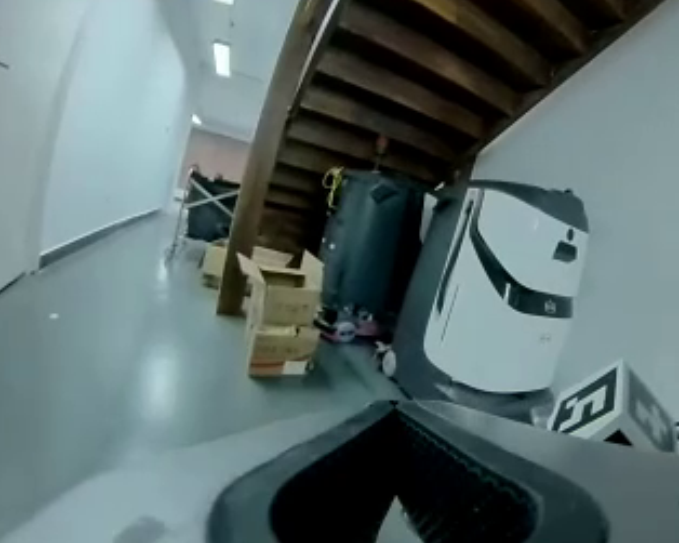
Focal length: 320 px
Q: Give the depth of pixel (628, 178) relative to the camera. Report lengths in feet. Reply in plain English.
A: The image puts pixel (628, 178) at a depth of 3.5 feet.
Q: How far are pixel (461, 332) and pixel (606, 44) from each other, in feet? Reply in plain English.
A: The distance from pixel (461, 332) to pixel (606, 44) is 5.4 feet.
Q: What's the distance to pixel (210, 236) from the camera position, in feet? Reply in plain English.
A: The estimated depth of pixel (210, 236) from the camera is 9.1 feet.
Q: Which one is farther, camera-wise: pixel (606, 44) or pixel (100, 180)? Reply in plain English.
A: Out of pixel (606, 44) and pixel (100, 180), the one further from the camera is pixel (100, 180).
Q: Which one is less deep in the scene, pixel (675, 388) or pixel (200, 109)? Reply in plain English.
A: The nearer to the camera, of pixel (675, 388) and pixel (200, 109), is pixel (675, 388).
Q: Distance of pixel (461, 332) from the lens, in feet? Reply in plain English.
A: In camera coordinates, pixel (461, 332) has a depth of 4.0 feet.
